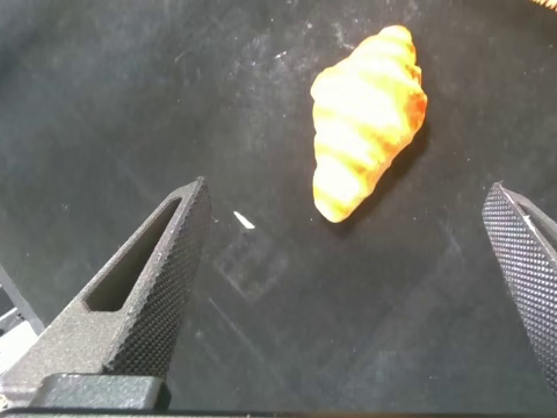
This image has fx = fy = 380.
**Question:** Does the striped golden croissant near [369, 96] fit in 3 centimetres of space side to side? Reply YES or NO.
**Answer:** NO

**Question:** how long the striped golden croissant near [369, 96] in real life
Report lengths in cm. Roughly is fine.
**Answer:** 12 centimetres

